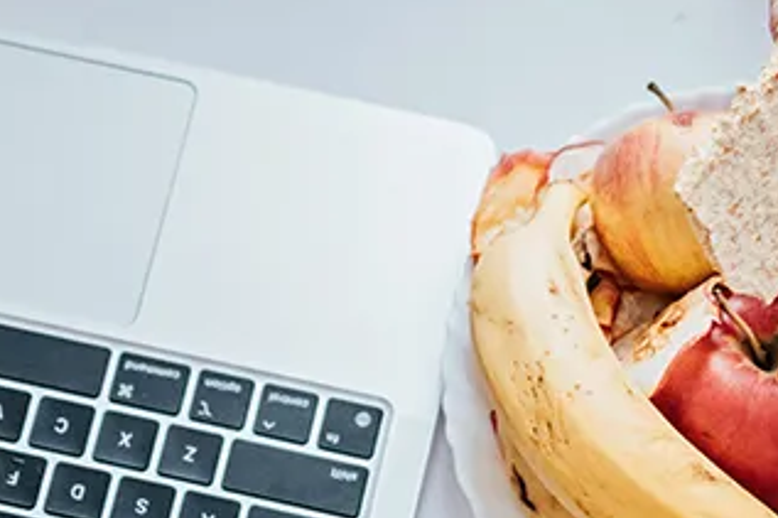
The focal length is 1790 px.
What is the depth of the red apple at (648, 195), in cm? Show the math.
Endpoints: (664, 112), (664, 294)
Physical span ≈ 6.4 cm
Apparent span = 294 - 112 = 182 px
Distance from the camera = focal length * physical span / apparent span = 1790 * 6.4 / 182 = 62.9 cm
